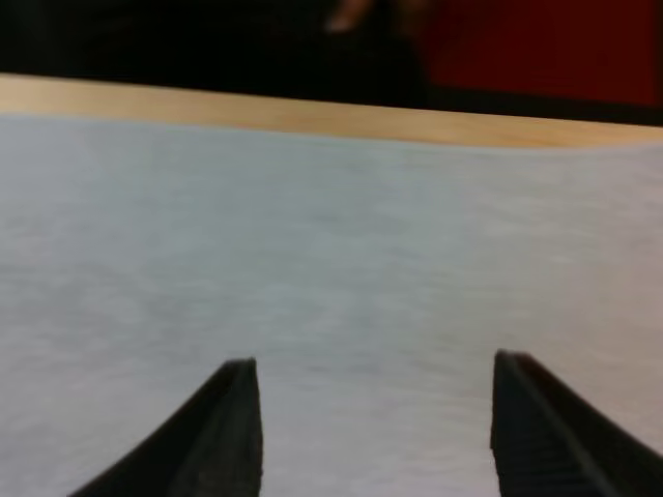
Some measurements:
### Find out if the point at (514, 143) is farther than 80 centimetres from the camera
no

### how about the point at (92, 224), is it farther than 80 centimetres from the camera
no

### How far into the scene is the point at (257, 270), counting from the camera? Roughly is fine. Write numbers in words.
forty-three centimetres

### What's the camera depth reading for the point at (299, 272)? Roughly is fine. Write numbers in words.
forty-two centimetres

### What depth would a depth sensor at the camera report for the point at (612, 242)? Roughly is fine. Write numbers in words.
forty-two centimetres

